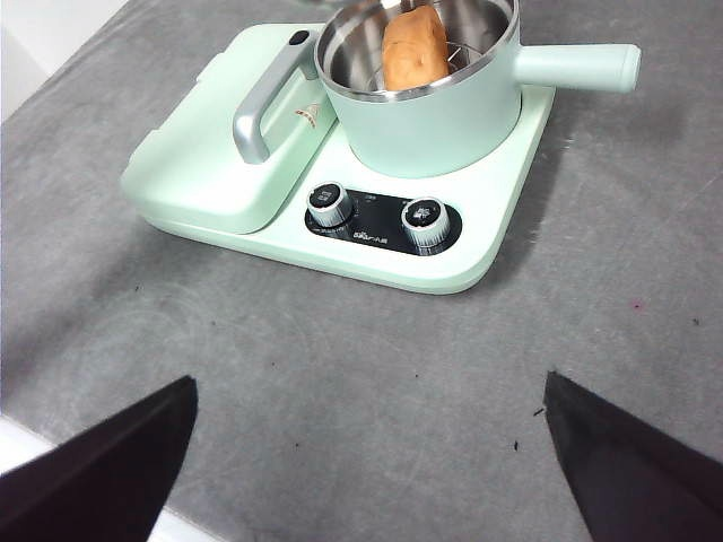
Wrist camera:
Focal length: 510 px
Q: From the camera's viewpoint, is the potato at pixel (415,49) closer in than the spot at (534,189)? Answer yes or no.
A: Yes.
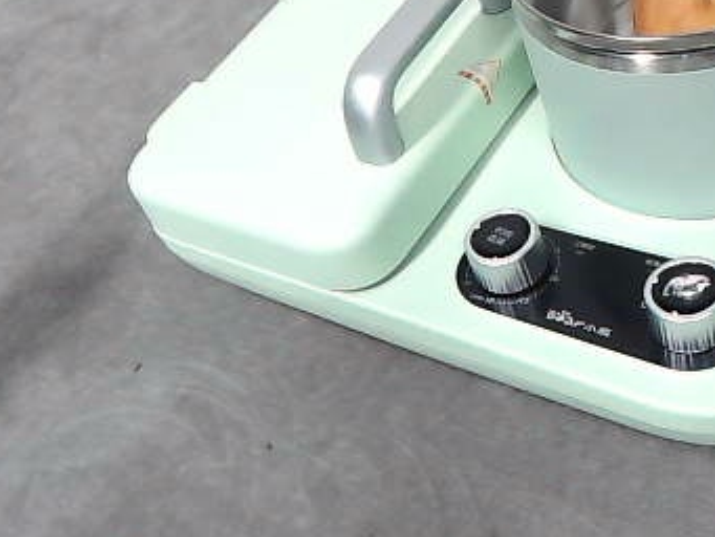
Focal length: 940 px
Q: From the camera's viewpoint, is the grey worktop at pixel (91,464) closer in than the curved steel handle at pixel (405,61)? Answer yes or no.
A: No.
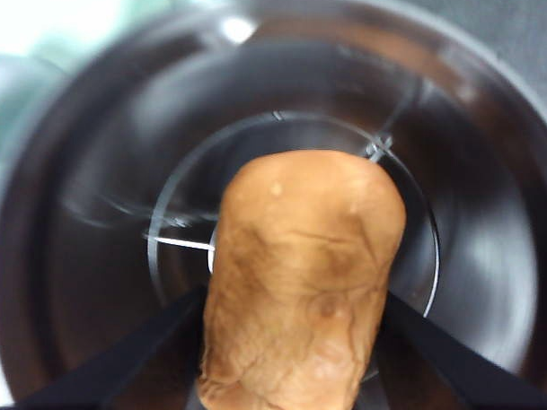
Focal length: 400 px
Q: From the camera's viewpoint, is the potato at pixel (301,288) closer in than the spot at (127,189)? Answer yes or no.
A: Yes.
